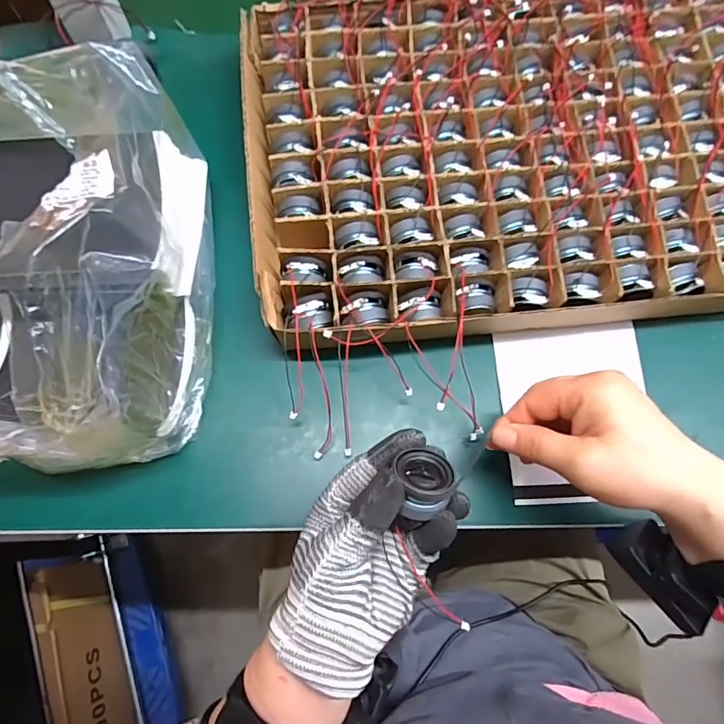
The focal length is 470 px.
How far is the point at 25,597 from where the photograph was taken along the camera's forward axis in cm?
62.4

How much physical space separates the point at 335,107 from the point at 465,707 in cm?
45.0

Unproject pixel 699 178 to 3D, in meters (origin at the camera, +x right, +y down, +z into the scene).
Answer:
(0.257, -0.136, 0.382)

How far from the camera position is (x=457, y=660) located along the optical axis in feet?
1.18

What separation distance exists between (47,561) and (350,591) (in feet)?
2.24

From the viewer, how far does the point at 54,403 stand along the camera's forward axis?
0.26 metres

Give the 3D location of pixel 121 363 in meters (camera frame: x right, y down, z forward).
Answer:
(-0.138, 0.003, 0.274)

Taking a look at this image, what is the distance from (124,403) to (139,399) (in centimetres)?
1.5

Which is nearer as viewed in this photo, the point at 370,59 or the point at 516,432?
the point at 516,432

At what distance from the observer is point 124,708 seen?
732mm

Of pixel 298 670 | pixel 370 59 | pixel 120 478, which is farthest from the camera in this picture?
pixel 370 59

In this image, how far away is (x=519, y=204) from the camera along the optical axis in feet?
1.22

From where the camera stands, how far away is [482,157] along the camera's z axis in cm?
38.4

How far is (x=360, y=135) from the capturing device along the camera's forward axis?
389 millimetres

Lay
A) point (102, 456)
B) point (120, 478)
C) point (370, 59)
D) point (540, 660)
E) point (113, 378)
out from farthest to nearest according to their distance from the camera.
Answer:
1. point (370, 59)
2. point (540, 660)
3. point (120, 478)
4. point (102, 456)
5. point (113, 378)

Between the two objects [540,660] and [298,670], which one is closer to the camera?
[298,670]

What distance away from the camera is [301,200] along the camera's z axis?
0.38m

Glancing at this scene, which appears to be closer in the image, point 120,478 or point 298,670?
point 298,670

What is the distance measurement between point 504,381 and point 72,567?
0.76 meters

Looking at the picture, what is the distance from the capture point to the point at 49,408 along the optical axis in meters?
0.26

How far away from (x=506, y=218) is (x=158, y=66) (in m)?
0.33

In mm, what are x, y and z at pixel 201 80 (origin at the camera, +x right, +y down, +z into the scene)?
(-145, -249, 466)

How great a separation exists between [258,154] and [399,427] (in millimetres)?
237
